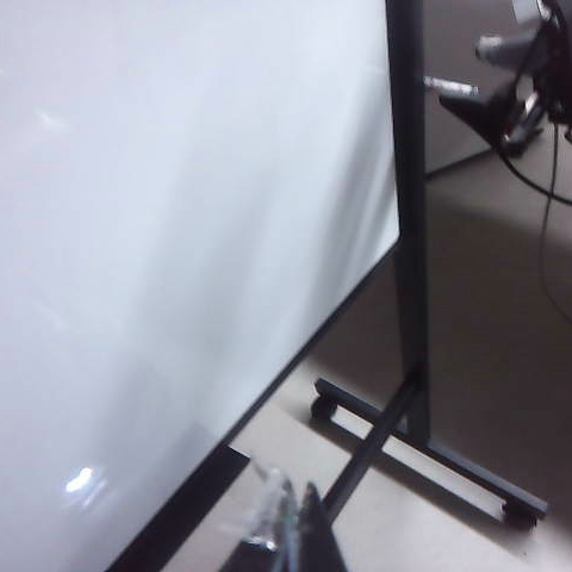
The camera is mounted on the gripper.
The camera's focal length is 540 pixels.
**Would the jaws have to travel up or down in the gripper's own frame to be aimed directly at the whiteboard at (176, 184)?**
down

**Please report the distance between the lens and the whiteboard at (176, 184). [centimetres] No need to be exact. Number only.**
35

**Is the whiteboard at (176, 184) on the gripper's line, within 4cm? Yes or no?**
no

